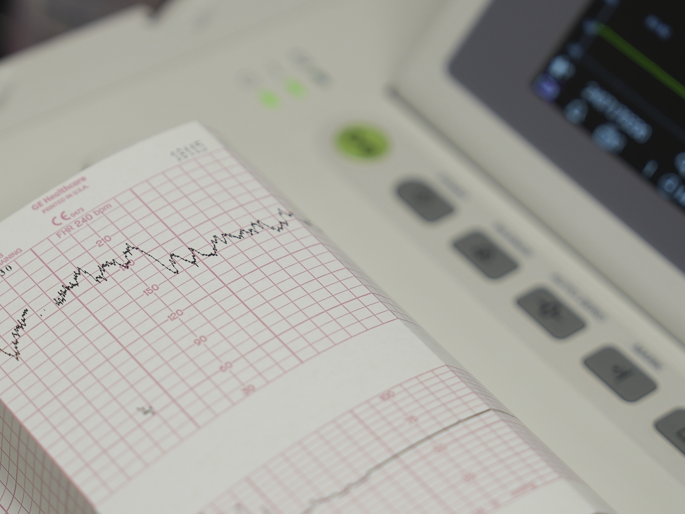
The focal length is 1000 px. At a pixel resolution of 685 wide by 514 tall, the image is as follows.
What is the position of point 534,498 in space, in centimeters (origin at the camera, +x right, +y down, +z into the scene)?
(7, 8, 36)

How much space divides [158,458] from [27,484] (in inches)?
2.3

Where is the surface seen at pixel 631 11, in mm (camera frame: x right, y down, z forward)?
(142, -121, 512)

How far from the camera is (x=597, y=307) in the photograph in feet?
1.68

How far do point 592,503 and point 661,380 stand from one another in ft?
0.46

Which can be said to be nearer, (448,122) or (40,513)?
(40,513)

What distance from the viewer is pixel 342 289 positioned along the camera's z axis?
0.40 metres

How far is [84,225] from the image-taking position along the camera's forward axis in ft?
1.29

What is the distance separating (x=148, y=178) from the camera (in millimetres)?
410

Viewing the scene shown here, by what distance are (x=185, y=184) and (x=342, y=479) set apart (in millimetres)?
142

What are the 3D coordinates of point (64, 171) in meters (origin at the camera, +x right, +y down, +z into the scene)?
(-0.14, -0.04, 0.49)

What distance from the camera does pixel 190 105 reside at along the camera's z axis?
0.55 meters

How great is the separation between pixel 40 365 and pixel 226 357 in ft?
0.23

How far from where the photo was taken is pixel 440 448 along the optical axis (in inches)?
14.4

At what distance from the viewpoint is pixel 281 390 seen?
14.4 inches

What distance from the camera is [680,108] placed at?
0.50 metres

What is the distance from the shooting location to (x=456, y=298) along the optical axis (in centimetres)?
49

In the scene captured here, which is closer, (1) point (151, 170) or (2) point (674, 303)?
(1) point (151, 170)

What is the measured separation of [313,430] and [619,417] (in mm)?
174

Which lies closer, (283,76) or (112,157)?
(112,157)

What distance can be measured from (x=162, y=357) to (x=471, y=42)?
0.29 metres
